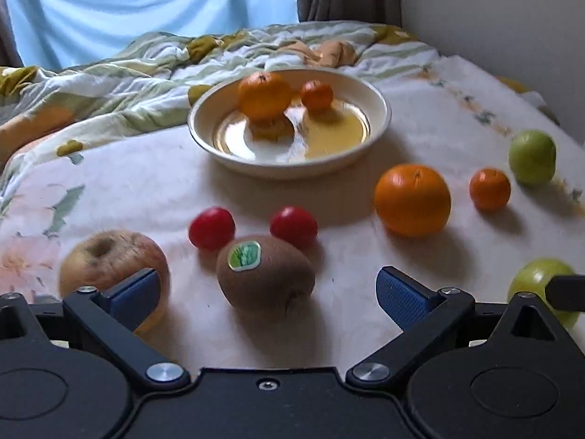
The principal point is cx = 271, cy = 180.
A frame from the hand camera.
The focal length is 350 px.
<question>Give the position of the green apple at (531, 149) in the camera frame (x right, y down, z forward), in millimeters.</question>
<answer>(231, -37, 241)</answer>
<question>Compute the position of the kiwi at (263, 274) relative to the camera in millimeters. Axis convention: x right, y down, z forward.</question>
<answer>(-2, 42, 175)</answer>
